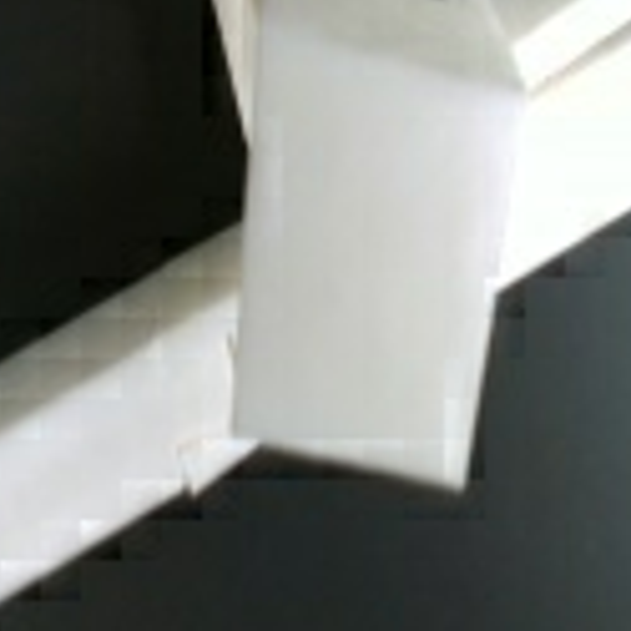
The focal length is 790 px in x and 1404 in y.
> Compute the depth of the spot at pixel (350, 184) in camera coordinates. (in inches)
It's 3.6in away.
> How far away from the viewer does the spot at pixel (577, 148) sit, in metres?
The depth is 0.167m.
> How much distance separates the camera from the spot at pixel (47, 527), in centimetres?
17.1cm from the camera.
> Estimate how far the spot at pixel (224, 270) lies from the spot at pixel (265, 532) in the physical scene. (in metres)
Around 0.051m.
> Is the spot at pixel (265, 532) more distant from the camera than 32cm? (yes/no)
no
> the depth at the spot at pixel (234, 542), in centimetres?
It's roughly 21.0cm from the lens.
